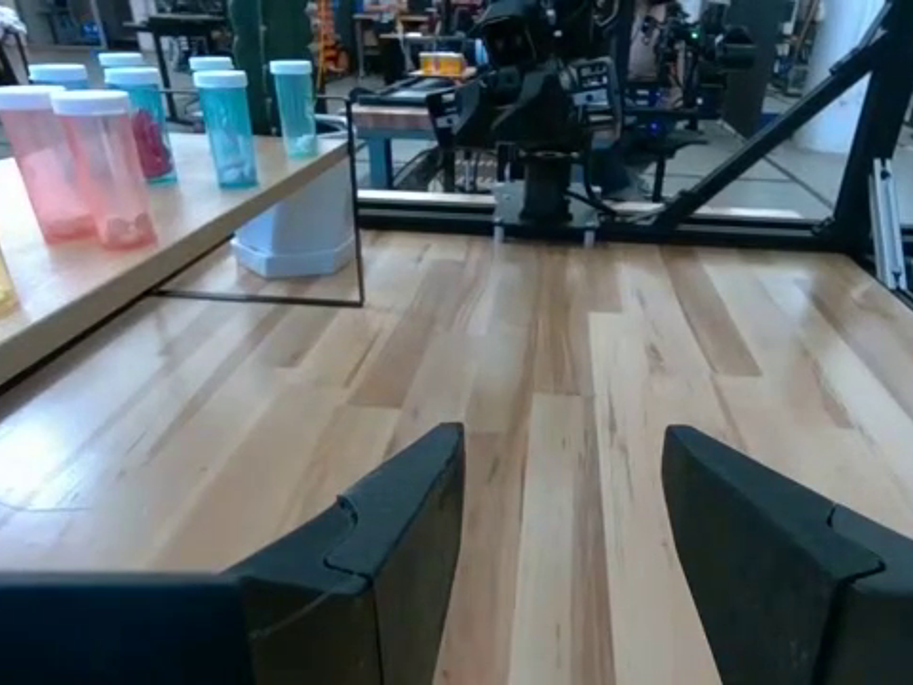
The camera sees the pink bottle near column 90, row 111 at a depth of 23.5 centimeters.
